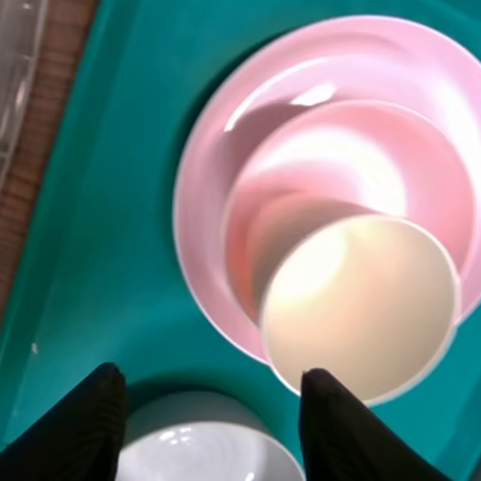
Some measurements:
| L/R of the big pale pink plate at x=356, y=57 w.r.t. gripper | right |
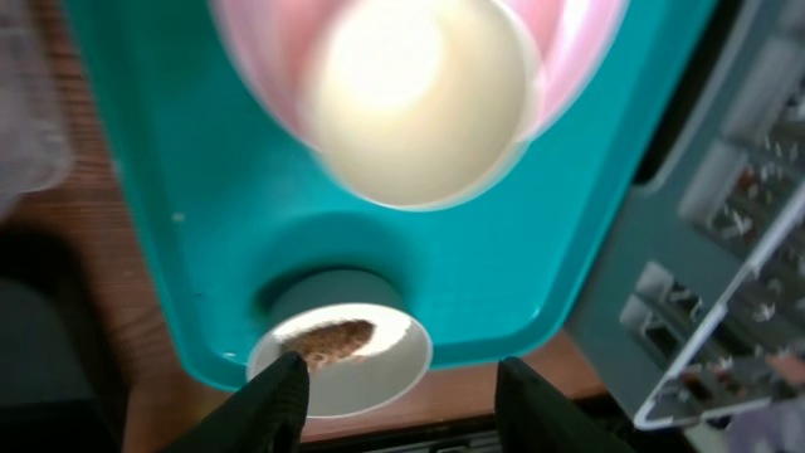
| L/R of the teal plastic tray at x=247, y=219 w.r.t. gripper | left |
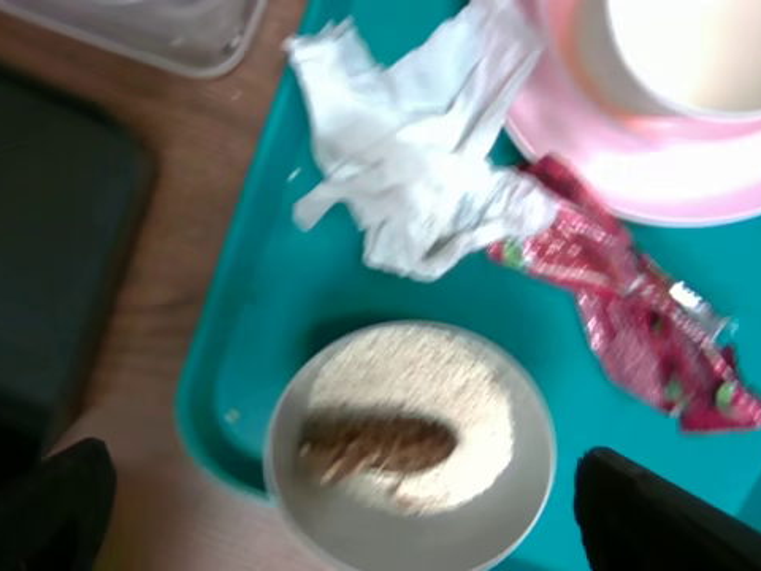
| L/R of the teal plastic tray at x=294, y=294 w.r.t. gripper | left |
